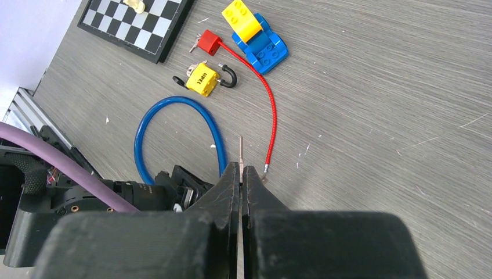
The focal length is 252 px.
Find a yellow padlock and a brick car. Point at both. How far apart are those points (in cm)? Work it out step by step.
Yellow padlock: at (203, 78), depth ≈ 41.2 cm
Brick car: at (258, 38), depth ≈ 36.9 cm
Offset in the image plane ≈ 10.0 cm
Depth offset = 41.2 - 36.9 = 4.3 cm
Distance = sqrt(offset in the image plane^2 + depth offset^2) = sqrt(10.0^2 + 4.3^2) = 10.9 cm
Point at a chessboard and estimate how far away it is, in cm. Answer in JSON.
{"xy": [129, 25], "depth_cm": 52.3}
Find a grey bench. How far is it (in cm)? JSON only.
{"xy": [377, 115], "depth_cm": 31.9}
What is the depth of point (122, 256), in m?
0.030
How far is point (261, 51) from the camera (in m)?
0.381
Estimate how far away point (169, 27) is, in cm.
47.5
